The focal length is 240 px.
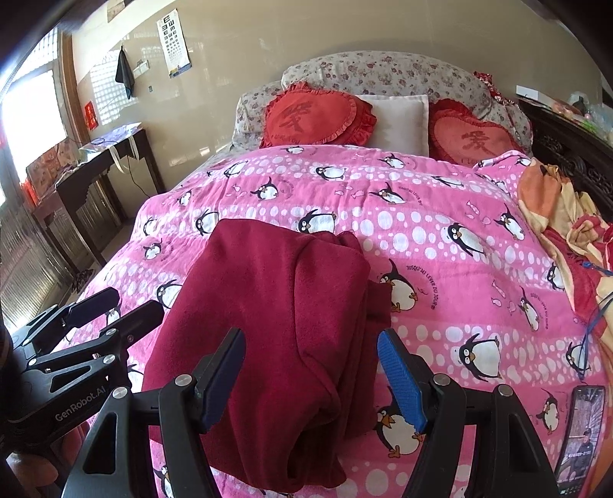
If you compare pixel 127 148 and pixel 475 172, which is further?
pixel 127 148

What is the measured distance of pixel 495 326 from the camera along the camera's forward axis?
0.183 m

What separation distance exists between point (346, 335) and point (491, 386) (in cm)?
15.9

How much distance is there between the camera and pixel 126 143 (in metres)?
1.057

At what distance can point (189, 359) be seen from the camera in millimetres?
162

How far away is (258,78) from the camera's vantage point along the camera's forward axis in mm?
929

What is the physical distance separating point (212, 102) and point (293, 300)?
1463mm

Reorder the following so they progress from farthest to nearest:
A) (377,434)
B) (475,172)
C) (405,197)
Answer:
(475,172), (405,197), (377,434)

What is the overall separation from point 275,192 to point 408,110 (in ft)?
2.109

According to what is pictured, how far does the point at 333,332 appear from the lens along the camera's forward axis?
163mm

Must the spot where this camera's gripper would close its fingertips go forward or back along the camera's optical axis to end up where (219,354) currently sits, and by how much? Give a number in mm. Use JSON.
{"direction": "back", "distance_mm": 38}

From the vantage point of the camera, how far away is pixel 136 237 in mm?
449

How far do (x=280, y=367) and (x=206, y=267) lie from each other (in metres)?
0.136

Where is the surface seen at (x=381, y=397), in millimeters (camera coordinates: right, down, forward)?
(61, 104, 169)

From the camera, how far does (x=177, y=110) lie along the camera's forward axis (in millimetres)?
1102

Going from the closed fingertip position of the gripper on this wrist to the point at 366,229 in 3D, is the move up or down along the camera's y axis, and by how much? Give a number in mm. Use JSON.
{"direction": "up", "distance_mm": 88}

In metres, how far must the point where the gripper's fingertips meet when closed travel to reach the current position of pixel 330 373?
0.036

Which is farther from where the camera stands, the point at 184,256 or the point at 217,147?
the point at 217,147

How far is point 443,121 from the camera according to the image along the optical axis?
2.073 feet

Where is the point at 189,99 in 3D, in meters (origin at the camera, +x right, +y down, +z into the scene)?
(-0.742, -1.078, 1.044)

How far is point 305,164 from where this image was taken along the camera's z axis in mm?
392

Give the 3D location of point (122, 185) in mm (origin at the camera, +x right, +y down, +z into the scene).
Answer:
(-1711, -791, 1569)

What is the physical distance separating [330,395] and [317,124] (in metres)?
0.732

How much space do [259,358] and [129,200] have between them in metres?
2.373

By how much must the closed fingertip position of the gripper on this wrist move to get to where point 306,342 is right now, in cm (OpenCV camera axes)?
(-0.2, 1.4, 3.5)

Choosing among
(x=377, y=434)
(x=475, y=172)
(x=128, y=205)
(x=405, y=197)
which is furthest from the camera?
(x=128, y=205)

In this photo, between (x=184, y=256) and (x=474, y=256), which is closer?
(x=474, y=256)
